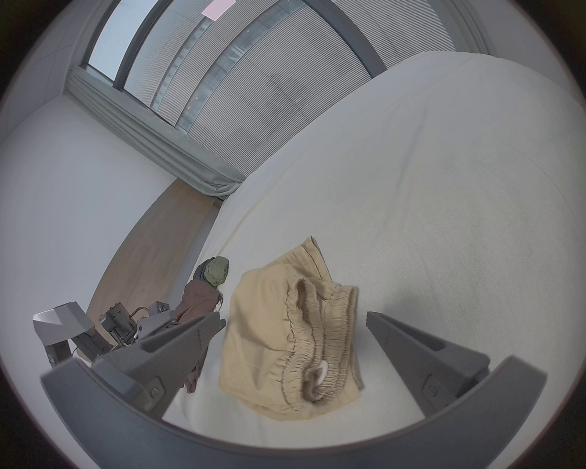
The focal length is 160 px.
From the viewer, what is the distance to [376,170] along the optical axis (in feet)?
0.869

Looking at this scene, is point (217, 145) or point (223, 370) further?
point (217, 145)

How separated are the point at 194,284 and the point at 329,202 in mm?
558

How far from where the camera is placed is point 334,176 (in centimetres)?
35.3

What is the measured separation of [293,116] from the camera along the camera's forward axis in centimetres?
99.7

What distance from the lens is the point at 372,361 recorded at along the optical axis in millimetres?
126

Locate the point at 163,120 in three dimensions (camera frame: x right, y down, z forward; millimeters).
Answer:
(-1056, -940, 891)

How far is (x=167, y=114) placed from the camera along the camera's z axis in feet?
2.895

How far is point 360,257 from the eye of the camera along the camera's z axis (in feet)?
0.670

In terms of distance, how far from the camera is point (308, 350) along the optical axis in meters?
0.156

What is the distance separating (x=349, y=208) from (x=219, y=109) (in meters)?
1.279

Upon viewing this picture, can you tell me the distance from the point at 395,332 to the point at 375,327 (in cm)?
2.1

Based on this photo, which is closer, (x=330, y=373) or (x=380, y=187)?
(x=330, y=373)

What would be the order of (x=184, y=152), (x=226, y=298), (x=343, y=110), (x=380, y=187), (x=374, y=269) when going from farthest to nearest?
(x=184, y=152)
(x=343, y=110)
(x=226, y=298)
(x=380, y=187)
(x=374, y=269)

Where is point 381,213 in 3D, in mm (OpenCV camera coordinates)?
(132, -32, 213)

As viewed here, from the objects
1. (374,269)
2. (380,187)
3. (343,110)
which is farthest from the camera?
(343,110)

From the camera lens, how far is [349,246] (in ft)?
0.741

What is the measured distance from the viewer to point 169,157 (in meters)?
0.979

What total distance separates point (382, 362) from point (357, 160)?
0.364 meters

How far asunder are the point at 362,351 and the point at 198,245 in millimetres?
1184

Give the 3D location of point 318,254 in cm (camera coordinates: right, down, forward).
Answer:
(4.4, 3.2, 25.5)

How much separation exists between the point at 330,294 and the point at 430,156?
10.56 inches

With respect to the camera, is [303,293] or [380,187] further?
[380,187]
